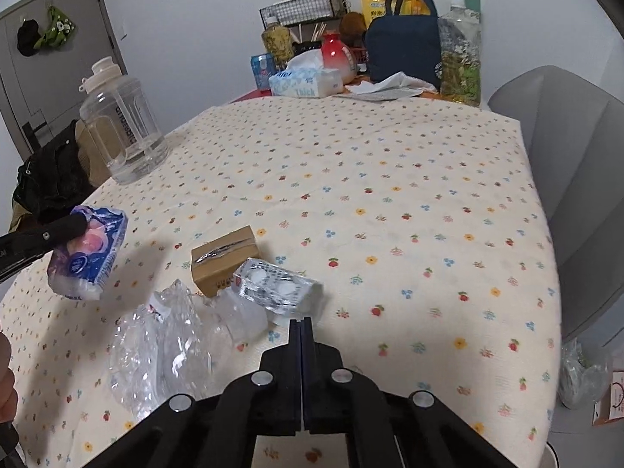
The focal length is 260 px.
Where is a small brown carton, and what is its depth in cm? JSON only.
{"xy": [227, 259], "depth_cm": 16.1}
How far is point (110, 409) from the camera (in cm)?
12.5
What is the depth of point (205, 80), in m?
1.036
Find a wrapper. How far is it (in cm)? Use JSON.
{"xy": [90, 255], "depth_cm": 15.1}
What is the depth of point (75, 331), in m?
0.177
